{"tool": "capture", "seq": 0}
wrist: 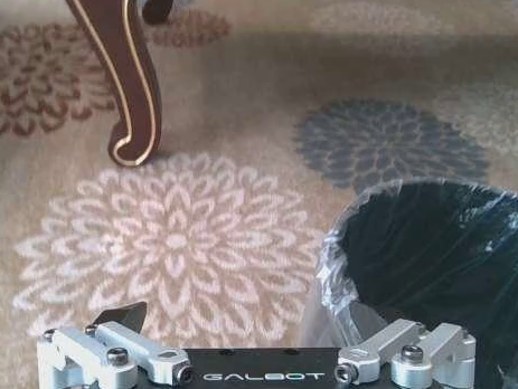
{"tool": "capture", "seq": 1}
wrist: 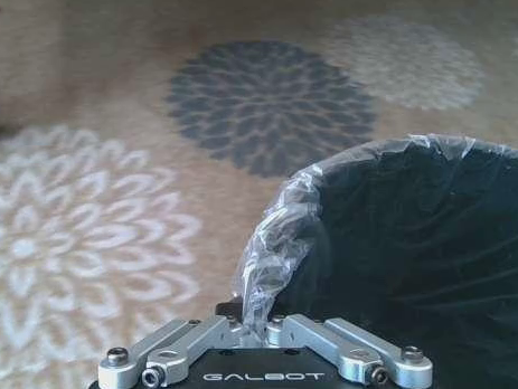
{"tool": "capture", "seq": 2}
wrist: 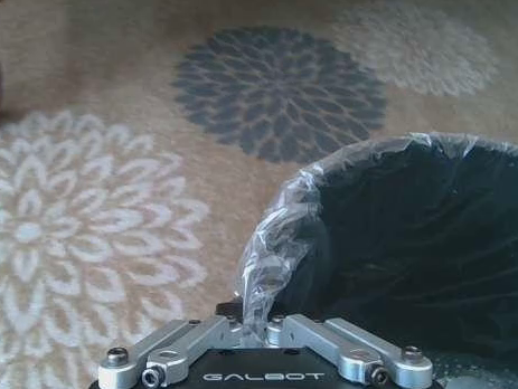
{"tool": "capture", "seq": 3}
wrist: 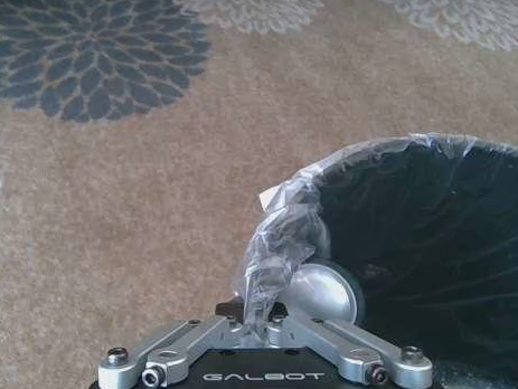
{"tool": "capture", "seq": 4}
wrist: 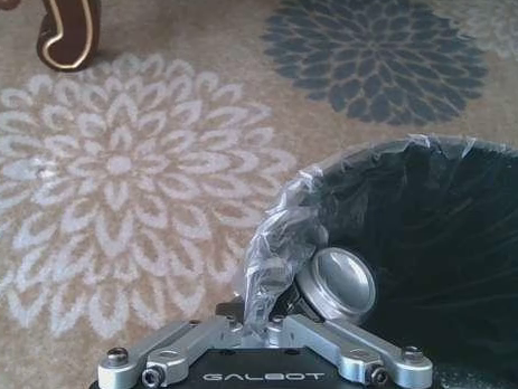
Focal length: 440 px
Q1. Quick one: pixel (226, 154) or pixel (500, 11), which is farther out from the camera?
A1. pixel (500, 11)

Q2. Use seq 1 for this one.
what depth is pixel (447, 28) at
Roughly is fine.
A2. ~106 centimeters

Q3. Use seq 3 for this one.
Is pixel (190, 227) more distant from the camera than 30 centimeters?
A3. yes

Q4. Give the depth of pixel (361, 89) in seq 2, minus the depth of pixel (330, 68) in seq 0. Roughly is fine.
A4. -33 centimeters

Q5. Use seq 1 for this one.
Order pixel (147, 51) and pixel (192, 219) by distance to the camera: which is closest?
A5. pixel (192, 219)

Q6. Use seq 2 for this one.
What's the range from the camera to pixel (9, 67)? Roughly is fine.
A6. ~72 centimeters

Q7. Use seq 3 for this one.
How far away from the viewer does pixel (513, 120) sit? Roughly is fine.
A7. ~79 centimeters

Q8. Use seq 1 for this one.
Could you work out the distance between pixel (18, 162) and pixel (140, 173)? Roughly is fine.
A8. ~18 centimeters

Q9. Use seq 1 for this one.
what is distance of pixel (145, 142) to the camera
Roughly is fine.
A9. ~69 centimeters

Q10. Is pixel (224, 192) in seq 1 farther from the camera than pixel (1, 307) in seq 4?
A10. yes

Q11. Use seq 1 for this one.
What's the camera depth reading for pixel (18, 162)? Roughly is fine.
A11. ~63 centimeters

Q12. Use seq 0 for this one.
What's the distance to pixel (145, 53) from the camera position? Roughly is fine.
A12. ~67 centimeters

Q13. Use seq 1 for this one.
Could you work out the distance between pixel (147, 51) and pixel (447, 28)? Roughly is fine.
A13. ~70 centimeters

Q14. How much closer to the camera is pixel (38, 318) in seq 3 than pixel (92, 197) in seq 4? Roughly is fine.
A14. 10 centimeters

